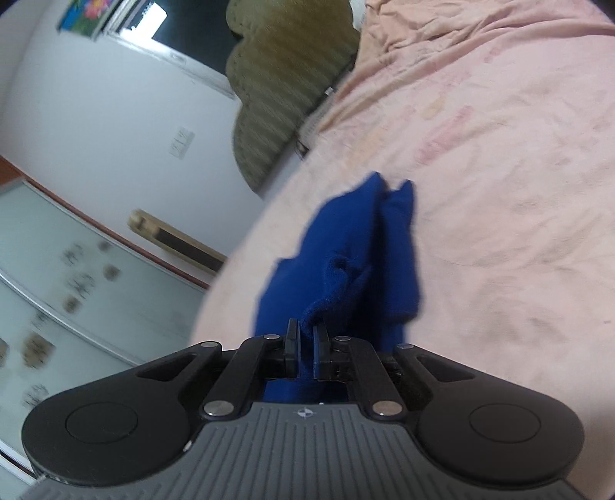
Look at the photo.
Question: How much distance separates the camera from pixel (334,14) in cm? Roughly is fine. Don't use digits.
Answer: One hundred twelve centimetres.

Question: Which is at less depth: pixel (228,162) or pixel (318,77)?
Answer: Pixel (318,77).

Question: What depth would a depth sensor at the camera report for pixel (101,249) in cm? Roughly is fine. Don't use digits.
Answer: One hundred forty-four centimetres.

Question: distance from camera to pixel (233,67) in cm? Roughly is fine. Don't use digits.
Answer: One hundred twenty-three centimetres.

